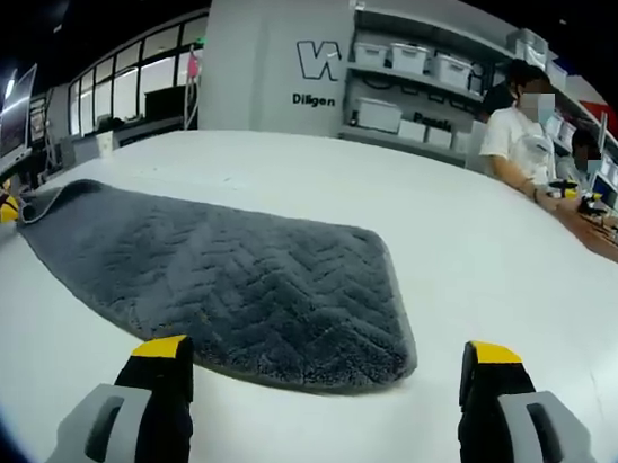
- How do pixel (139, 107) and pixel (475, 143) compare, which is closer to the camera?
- Pixel (475, 143).
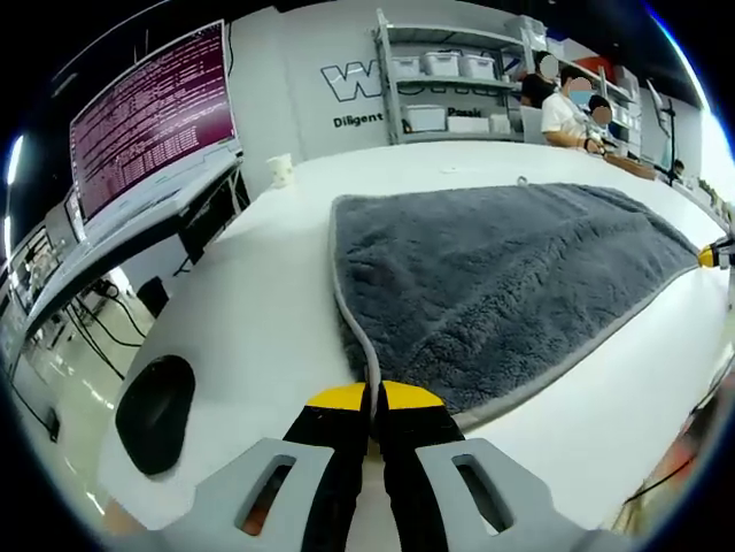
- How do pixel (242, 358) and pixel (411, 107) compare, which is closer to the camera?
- Pixel (242, 358).
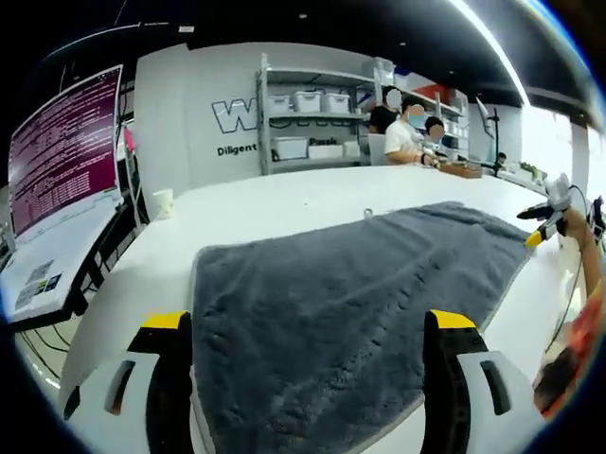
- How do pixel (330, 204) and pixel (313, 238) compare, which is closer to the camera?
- Pixel (313, 238).
